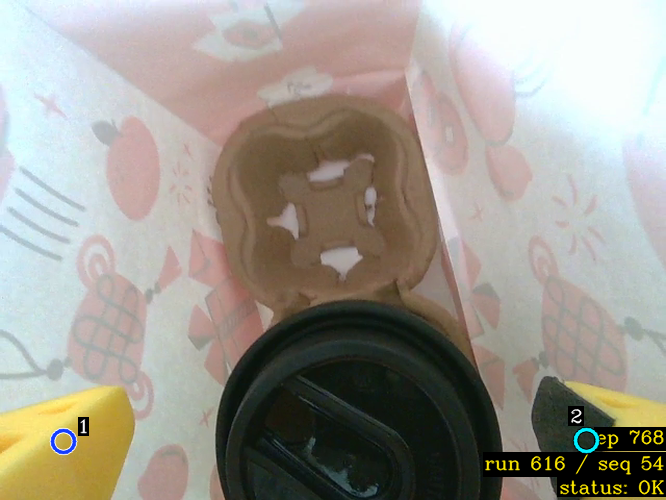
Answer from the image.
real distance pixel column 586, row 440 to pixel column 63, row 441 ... 0.094 m
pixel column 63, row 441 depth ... 0.071 m
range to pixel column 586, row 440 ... 0.075 m
